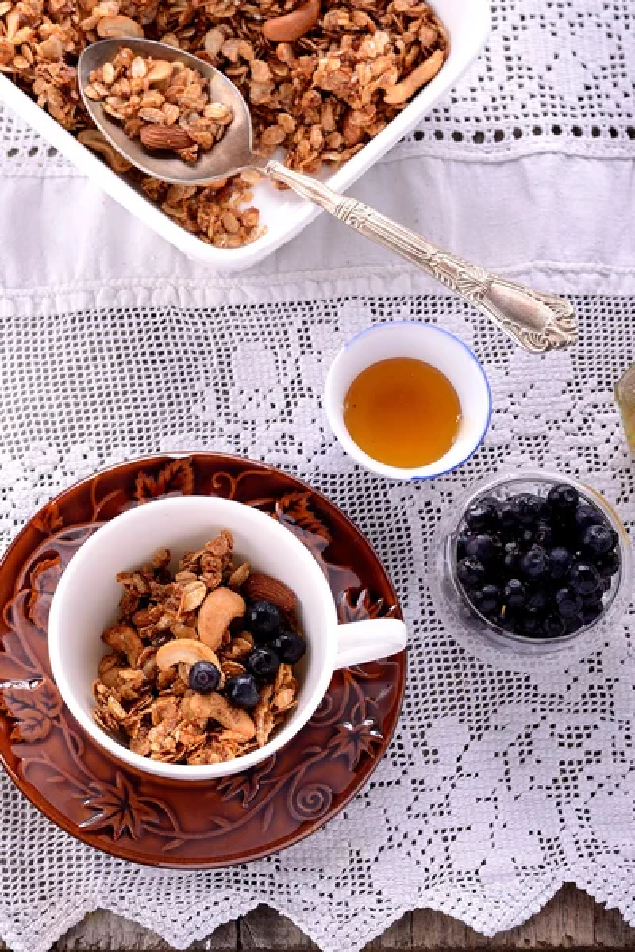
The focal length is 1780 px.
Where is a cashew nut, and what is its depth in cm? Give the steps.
Location: (218, 713)
Opposite edges: (183, 698), (254, 729)
Span in pixels = √((254 - 183)² + (729 - 698)²) = 77 px
True span ≈ 2.6 cm
Depth = focal length · true span / span in pixels = 1780 · 2.6 / 77 = 60.1 cm
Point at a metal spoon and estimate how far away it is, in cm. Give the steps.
Location: (235, 157)
Opposite edges: (78, 67), (573, 338)
Span in pixels = √((573 - 78)² + (338 - 67)²) = 564 px
True span ≈ 20.9 cm
Depth = focal length · true span / span in pixels = 1780 · 20.9 / 564 = 66.0 cm
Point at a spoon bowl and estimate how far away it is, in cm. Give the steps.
Location: (172, 162)
Opposite edges: (80, 56), (262, 167)
Span in pixels = √((262 - 80)² + (167 - 56)²) = 213 px
True span ≈ 8.0 cm
Depth = focal length · true span / span in pixels = 1780 · 8.0 / 213 = 66.9 cm
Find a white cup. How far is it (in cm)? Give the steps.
Location: (188, 535)
Opposite edges: (54, 602), (404, 627)
Span in pixels = √((404 - 54)² + (627 - 602)²) = 351 px
True span ≈ 11.9 cm
Depth = focal length · true span / span in pixels = 1780 · 11.9 / 351 = 60.3 cm
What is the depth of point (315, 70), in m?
0.674
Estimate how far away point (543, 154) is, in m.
0.730
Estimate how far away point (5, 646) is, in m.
0.638
